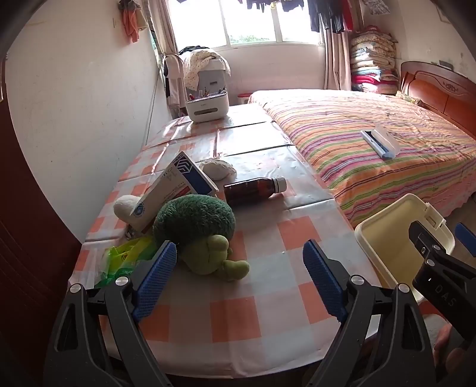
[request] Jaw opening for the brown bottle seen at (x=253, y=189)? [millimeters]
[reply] about 44 mm
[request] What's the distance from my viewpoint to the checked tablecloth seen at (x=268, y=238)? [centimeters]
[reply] about 27.1 cm
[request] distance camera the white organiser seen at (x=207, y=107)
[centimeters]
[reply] about 76.9 cm
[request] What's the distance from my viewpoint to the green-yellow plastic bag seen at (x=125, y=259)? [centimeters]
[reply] about 22.0 cm
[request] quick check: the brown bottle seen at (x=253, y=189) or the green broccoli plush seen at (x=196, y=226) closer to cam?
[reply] the green broccoli plush
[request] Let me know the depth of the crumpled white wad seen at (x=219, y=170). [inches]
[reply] about 15.3 in
